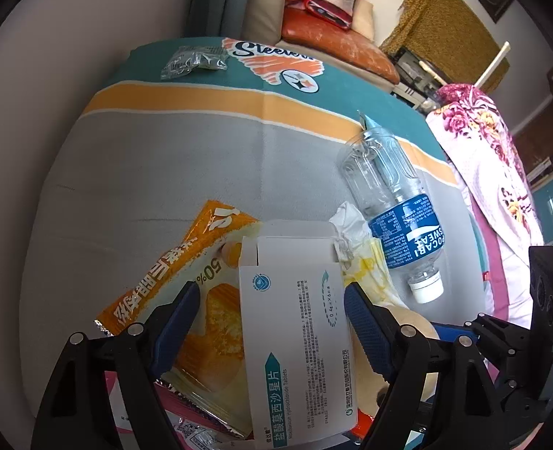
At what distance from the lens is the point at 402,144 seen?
28.9 cm

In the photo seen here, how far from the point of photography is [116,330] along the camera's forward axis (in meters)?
0.081

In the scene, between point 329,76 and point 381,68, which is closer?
point 329,76

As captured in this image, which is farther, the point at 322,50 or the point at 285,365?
the point at 322,50

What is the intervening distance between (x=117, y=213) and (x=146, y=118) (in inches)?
4.05

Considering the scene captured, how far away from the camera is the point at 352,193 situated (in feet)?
0.695

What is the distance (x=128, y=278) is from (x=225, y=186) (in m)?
0.102

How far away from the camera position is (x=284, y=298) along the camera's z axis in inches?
4.30

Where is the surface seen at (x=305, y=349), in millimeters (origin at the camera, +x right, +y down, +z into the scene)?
(15, 63, 100)

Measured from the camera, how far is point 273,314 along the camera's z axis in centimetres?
10.5

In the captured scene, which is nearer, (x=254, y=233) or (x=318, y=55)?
(x=254, y=233)

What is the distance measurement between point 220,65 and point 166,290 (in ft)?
0.808

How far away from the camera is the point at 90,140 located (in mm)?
146

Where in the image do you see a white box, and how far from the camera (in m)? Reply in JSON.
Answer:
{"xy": [299, 337], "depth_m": 0.102}

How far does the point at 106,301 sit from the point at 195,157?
0.133m

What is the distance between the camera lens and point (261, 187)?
182 millimetres

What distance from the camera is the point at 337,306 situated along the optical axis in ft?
0.372

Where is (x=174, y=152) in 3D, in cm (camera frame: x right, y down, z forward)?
(-8.6, -6.3, 17.0)

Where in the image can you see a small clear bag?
(193, 63)

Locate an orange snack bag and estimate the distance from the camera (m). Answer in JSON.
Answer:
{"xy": [222, 322], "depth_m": 0.104}
